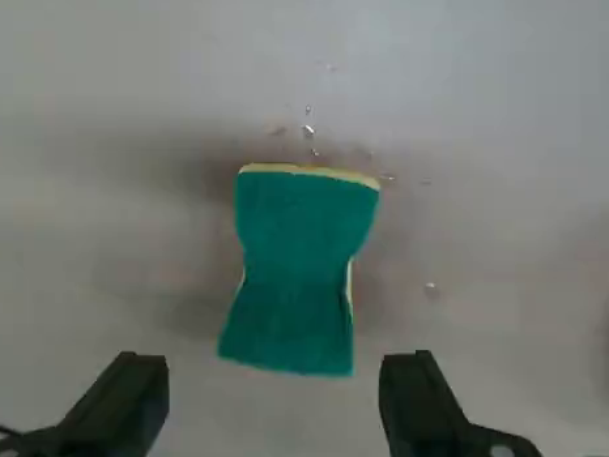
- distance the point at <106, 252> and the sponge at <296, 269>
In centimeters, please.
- 10.8 cm
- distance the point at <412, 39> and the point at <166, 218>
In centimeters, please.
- 15.6 cm
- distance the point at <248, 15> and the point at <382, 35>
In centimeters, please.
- 6.6 cm
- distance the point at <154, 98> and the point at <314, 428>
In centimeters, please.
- 20.6 cm
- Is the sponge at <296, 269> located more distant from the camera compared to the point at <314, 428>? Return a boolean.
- False
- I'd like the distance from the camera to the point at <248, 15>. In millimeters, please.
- 241 mm
